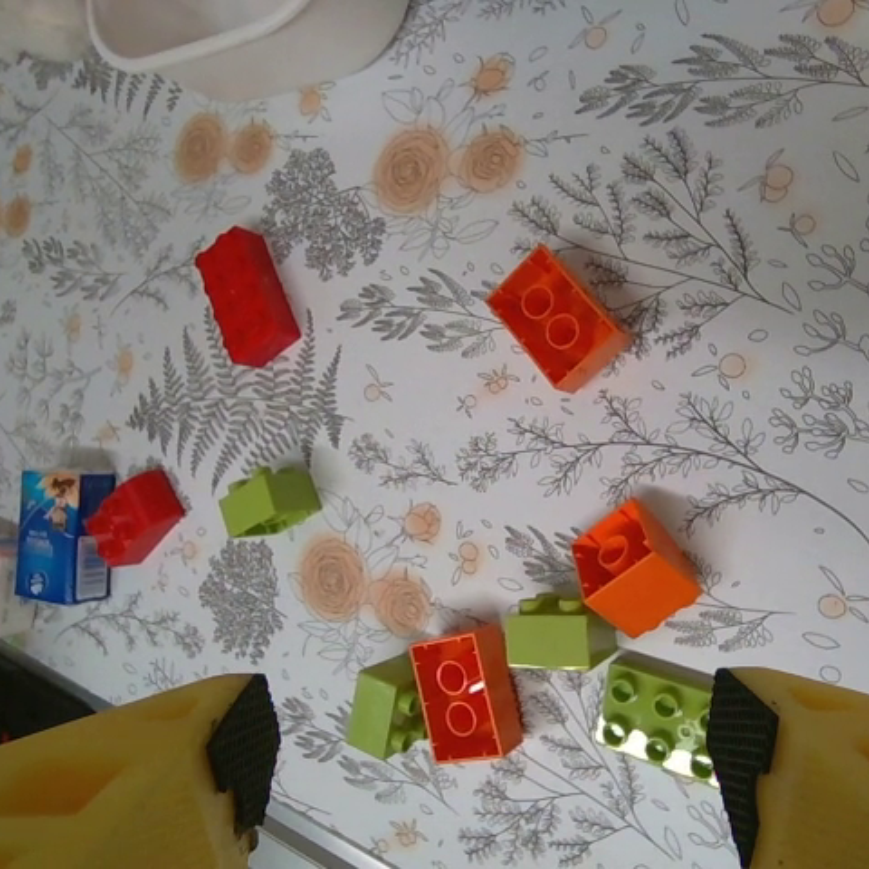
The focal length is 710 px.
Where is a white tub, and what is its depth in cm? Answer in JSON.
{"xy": [232, 49], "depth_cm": 30.2}
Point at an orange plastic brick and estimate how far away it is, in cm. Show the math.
Position in the image: (562, 326)
Edges: (511, 275), (600, 370)
Apparent size = √((600 - 511)² + (370 - 275)²) = 130 px
Physical size ≈ 5.1 cm
Distance from the camera = focal length × physical size / apparent size = 710 × 5.1 / 130 = 27.9 cm
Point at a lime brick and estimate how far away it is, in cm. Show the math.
Position in the image: (554, 632)
Edges: (506, 631), (614, 631)
Apparent size = 614 - 506 = 108 px
Physical size ≈ 4.0 cm
Distance from the camera = focal length × physical size / apparent size = 710 × 4.0 / 108 = 26.3 cm
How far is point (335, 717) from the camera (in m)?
0.329
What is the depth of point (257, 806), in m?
0.087
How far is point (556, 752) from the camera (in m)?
0.279
